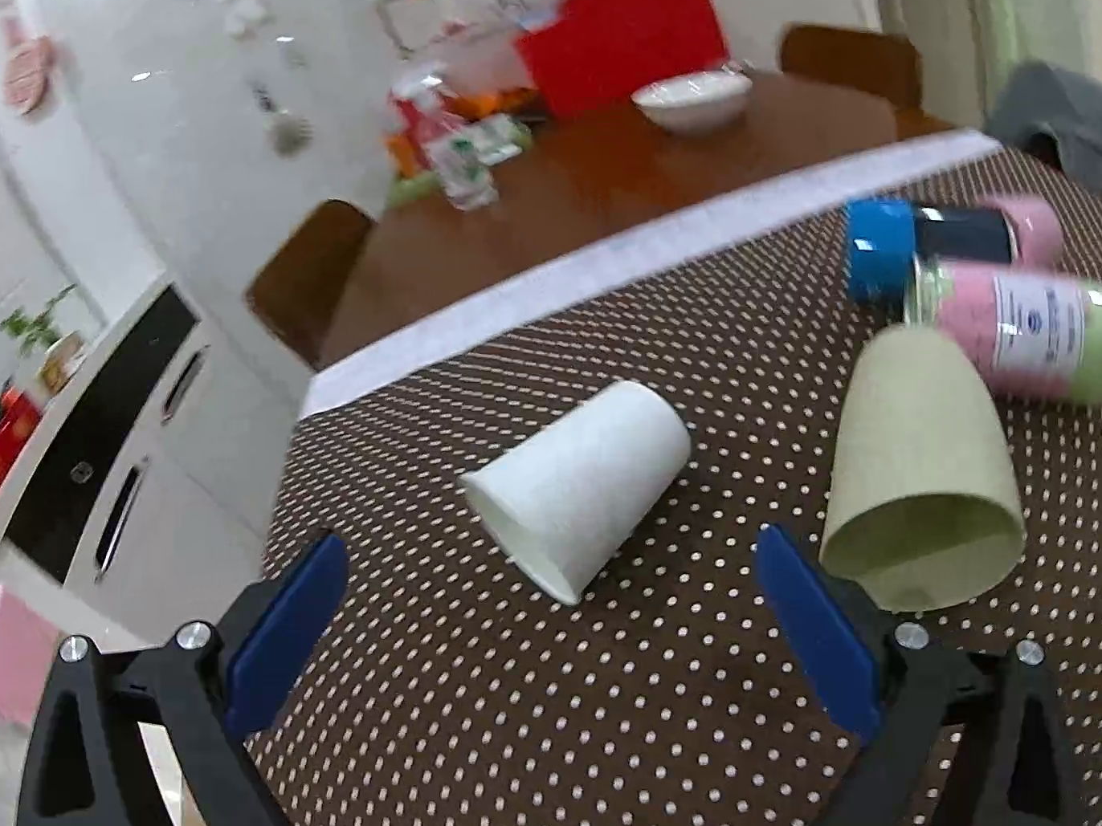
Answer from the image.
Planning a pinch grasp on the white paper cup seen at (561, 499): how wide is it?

about 58 mm

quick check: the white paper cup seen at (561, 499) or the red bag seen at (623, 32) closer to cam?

the white paper cup

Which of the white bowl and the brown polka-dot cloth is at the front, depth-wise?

the brown polka-dot cloth

